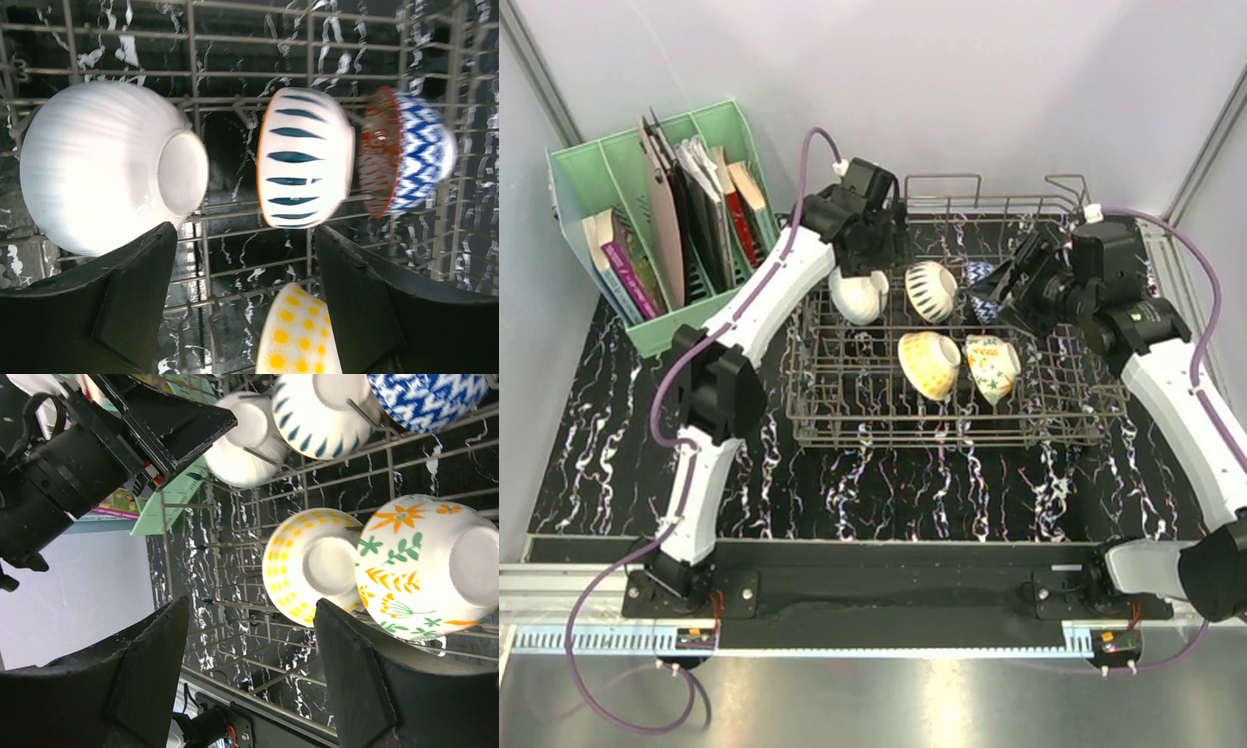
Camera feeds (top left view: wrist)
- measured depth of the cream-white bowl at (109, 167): 6.3in
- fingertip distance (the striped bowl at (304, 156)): 2.7in
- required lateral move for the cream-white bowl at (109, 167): left
